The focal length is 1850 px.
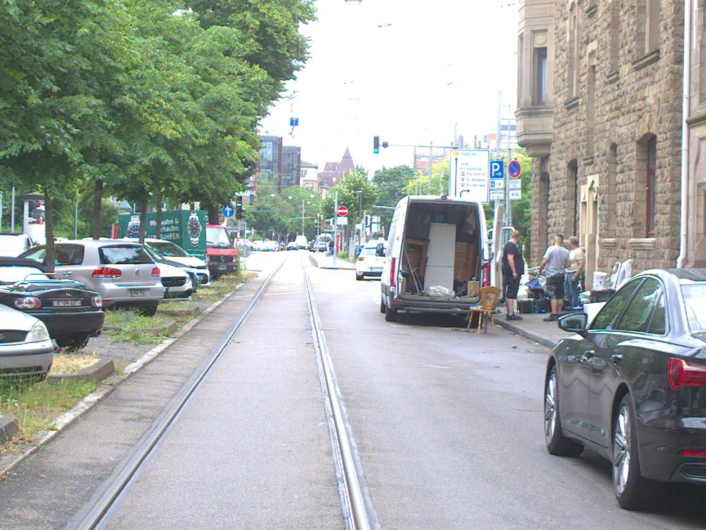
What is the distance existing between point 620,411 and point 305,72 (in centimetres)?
5374

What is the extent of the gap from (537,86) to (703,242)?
65.0 ft

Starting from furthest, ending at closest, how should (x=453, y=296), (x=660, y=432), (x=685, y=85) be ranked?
(x=453, y=296) → (x=685, y=85) → (x=660, y=432)

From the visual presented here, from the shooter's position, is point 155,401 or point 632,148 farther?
point 632,148

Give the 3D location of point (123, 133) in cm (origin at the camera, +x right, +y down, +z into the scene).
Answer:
(-384, -219, 3079)

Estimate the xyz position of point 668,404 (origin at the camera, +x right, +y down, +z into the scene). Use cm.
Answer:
(176, 78, 1040)

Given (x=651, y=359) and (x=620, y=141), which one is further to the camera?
(x=620, y=141)

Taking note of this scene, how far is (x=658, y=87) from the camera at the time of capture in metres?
35.6

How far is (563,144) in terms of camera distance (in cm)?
4999

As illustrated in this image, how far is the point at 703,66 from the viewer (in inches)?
1260

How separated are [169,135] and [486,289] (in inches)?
279

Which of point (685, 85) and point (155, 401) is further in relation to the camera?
point (685, 85)

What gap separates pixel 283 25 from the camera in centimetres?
6300

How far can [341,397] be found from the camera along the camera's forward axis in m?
18.5

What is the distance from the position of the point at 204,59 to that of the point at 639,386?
90.5ft

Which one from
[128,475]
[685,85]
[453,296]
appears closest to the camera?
[128,475]

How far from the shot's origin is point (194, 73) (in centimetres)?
3124

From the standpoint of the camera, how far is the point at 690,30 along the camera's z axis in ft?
107

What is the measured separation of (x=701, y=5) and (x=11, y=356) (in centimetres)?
1928

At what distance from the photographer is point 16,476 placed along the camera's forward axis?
1145cm

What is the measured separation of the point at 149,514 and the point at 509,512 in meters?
2.09

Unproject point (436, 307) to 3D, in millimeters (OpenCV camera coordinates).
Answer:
(1638, 813, 36248)

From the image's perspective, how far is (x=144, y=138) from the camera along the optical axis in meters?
37.2
